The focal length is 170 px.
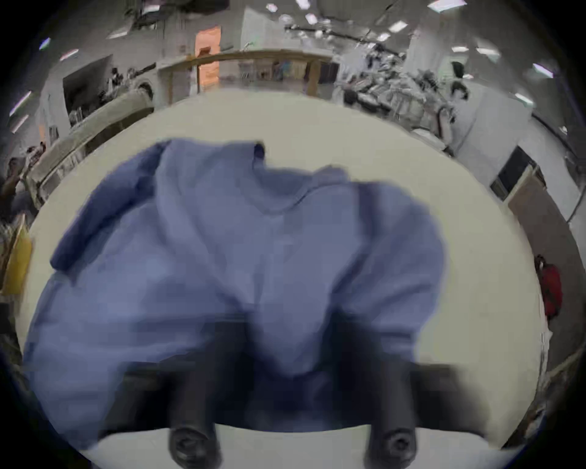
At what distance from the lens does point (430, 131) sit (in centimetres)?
154.2

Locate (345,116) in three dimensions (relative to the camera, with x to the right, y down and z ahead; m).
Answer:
(0.167, -0.376, 0.452)

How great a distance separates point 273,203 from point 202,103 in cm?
62.1

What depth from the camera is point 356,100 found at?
95.36 inches

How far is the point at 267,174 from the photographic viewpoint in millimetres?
182

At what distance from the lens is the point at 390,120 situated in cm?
277.8

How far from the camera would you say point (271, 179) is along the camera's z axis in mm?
179

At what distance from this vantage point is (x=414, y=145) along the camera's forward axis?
431 mm

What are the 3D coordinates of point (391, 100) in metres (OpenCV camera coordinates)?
(2.440, -3.349, 3.009)

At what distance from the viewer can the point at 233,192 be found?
0.166m

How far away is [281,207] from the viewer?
0.509 feet

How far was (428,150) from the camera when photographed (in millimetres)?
457

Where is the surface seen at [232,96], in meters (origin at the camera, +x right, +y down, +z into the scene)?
(-0.236, -0.537, 0.505)
